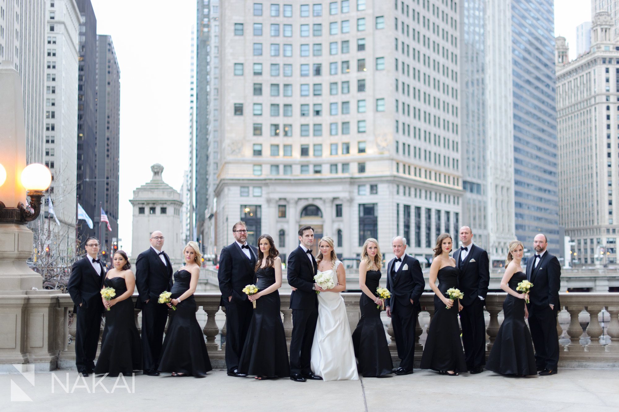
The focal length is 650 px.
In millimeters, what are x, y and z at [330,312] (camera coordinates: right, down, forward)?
(350, 1808, 11055)

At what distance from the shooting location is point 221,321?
39781mm

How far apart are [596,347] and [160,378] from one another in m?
7.70

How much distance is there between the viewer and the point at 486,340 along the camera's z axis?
15703 mm

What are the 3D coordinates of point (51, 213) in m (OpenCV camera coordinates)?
(-15.06, 0.45, 38.03)

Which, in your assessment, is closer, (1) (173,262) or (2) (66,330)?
(2) (66,330)

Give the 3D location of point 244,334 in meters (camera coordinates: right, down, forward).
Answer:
(-1.13, 2.24, 11.39)

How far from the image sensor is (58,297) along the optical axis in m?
11.6

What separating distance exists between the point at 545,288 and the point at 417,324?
2.32m

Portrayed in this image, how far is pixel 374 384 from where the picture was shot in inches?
408

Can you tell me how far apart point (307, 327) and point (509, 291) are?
3528 mm

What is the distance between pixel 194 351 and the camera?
10922 mm

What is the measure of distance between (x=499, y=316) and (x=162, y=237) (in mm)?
19172

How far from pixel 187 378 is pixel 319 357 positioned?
2.22 metres

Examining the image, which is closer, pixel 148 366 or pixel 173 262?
pixel 148 366

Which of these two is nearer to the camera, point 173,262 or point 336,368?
point 336,368

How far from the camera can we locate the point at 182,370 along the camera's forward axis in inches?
429

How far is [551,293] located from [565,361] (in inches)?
56.5

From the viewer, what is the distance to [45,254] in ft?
85.7

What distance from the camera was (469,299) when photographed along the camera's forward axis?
453 inches

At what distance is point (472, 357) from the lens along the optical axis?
1154 centimetres
